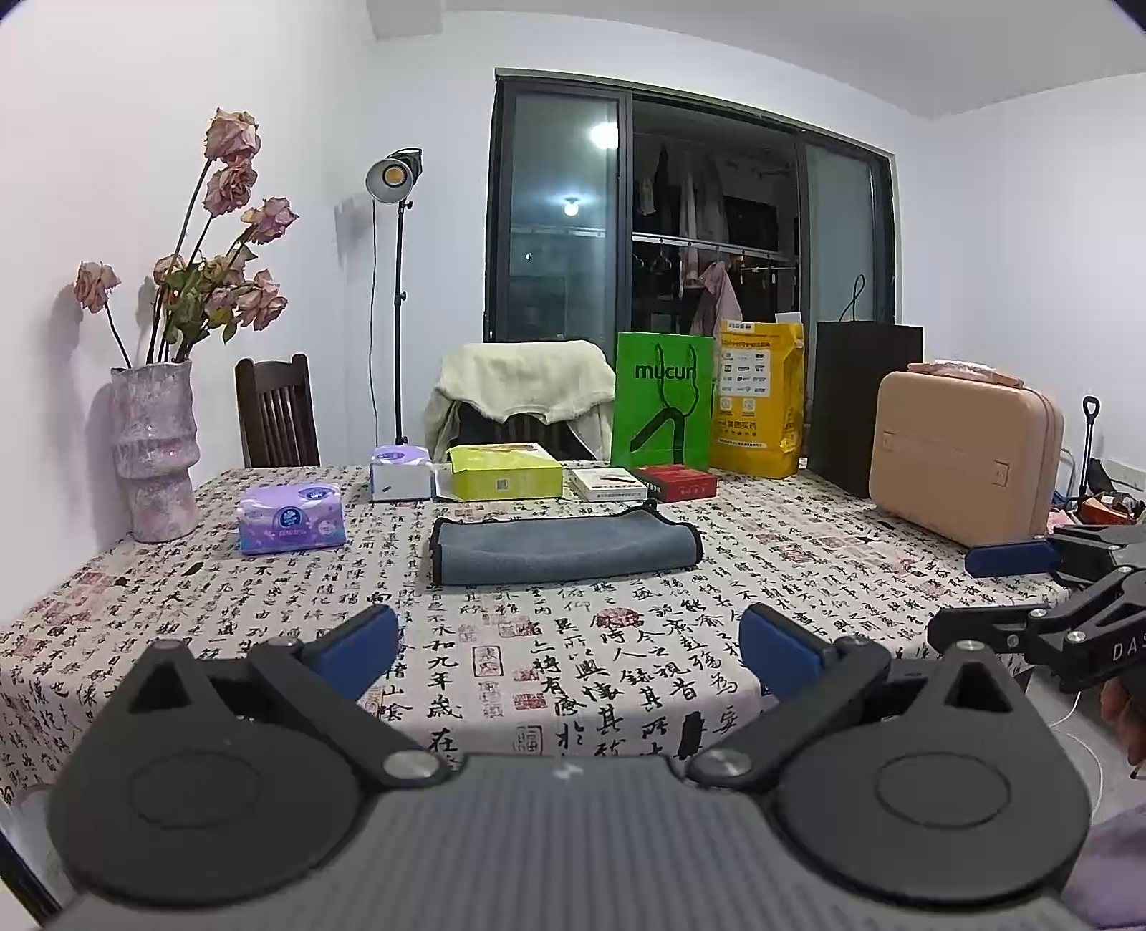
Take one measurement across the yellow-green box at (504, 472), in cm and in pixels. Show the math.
True size ≈ 17.3 cm
Opposite edges: (450, 473), (562, 471)
Size in pixels = √((562 - 450)² + (473 - 471)²) = 112 px
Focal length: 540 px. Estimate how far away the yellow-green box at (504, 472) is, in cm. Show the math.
Distance = focal length × true size / size in pixels = 540 × 17.3 / 112 = 83.4 cm
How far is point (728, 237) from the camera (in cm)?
346.5
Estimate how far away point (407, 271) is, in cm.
208.6
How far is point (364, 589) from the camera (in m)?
0.506
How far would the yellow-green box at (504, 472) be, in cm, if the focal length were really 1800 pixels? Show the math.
Distance = focal length × true size / size in pixels = 1800 × 17.3 / 112 = 278.0 cm
